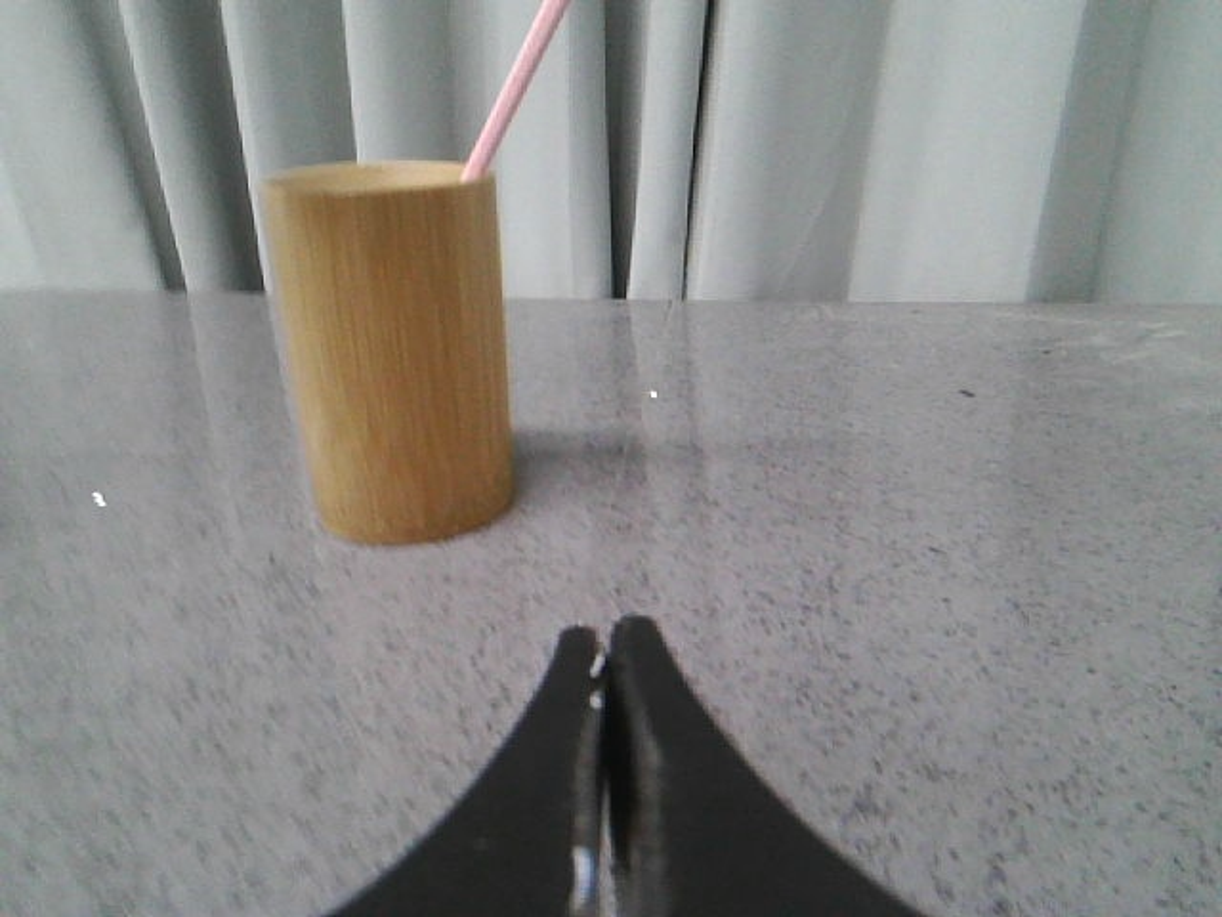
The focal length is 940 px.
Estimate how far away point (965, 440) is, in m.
0.432
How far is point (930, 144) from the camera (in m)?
0.639
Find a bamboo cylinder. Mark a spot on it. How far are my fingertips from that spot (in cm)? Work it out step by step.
Where the fingertips would meet: pixel (628, 694), depth ≈ 11.7 cm
Bamboo cylinder: pixel (384, 247), depth ≈ 30.8 cm
Forward = object depth - fingertip depth = 30.8 - 11.7 = 19.1 cm
Right of the fingertips ≈ -7.5 cm
Down from the fingertips ≈ -9.4 cm
Straight-line distance = sqrt(forward^2 + right^2 + down^2) = sqrt(19.1^2 + (-7.5)^2 + (-9.4)^2) = 22.6 cm
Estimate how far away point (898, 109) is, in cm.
64.0
